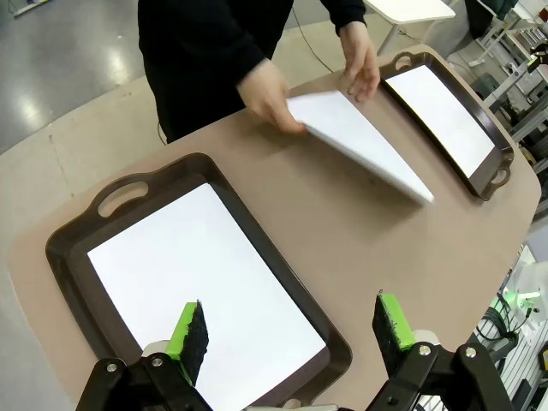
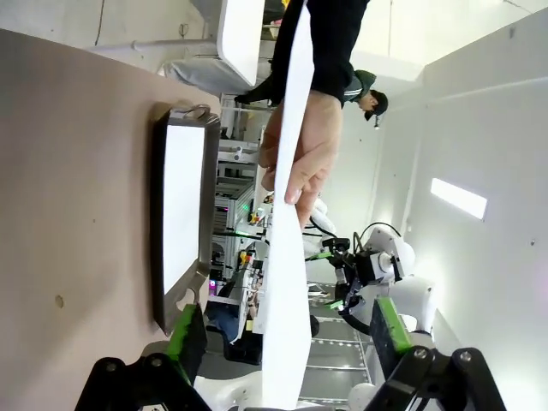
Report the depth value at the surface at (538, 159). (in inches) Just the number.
61.7
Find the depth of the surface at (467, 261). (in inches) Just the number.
93.5
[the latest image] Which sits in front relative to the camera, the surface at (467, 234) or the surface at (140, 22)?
surface at (140, 22)
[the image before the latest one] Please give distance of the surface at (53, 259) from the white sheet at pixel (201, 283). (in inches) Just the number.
8.7
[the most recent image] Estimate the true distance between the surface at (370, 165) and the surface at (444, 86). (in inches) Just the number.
79.1
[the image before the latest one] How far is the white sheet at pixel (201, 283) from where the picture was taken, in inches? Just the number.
16.1
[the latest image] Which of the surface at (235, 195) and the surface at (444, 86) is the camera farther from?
surface at (444, 86)
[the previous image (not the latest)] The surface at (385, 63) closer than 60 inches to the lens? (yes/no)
yes
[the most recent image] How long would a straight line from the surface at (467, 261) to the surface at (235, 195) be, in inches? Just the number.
82.9
